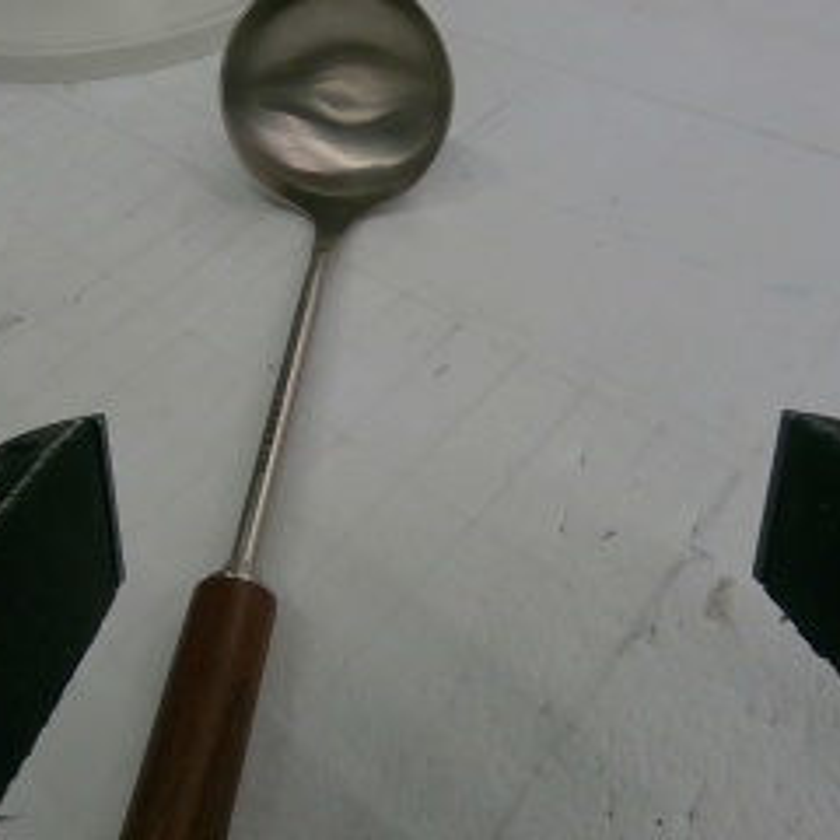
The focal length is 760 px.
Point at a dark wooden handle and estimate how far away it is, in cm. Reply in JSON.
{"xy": [201, 712], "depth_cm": 13.5}
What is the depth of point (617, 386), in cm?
18.7
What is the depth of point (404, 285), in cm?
21.6
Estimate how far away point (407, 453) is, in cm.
18.0
